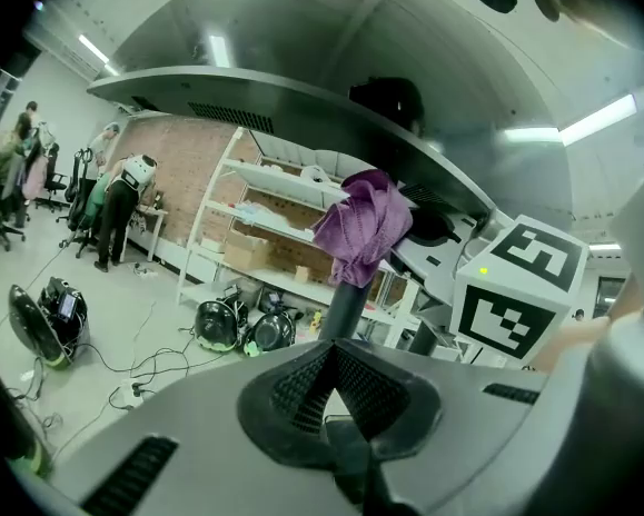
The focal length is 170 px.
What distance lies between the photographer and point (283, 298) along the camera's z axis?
6.311 feet

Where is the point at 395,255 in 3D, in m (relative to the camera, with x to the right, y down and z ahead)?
(0.069, -0.003, 0.149)

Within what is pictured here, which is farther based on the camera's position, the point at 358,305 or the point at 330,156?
the point at 330,156

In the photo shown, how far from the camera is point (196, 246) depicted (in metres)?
1.339

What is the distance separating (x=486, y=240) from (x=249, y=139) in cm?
283.6

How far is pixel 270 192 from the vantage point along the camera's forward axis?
6.411 ft

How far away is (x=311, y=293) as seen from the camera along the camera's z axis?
1.323 meters

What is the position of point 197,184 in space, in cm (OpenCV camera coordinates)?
(-181.0, -106.9, 202.7)

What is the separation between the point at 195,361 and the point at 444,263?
1.334 metres

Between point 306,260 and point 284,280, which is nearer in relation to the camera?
point 284,280

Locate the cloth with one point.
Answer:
[360, 228]

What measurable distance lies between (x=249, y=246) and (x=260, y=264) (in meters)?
0.261

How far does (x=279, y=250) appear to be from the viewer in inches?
78.63

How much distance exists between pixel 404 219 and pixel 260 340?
1.199 metres

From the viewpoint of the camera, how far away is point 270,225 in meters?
1.332

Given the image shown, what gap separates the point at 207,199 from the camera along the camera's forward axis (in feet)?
4.391

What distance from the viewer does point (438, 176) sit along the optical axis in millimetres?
133

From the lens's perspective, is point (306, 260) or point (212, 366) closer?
point (212, 366)
